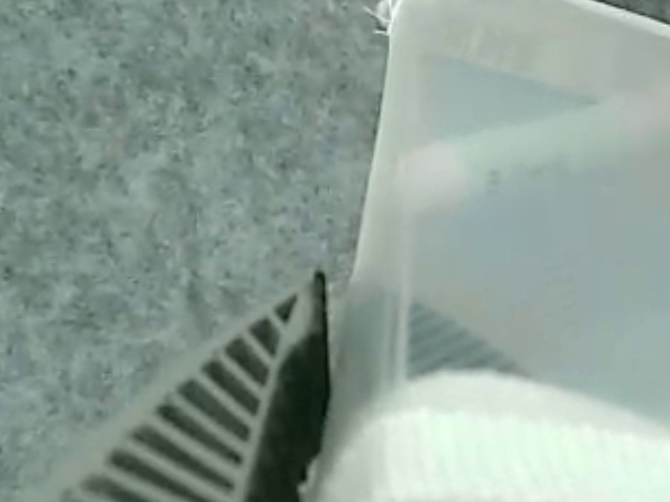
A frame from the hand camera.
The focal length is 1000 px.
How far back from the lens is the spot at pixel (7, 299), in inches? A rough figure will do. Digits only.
10
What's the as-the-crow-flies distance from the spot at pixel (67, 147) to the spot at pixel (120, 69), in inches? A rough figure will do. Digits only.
1
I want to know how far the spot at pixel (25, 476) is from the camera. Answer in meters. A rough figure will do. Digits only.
0.27
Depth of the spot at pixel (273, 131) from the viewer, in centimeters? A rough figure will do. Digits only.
26
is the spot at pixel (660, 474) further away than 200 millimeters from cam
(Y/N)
N.
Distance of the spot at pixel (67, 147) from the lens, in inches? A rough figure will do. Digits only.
10
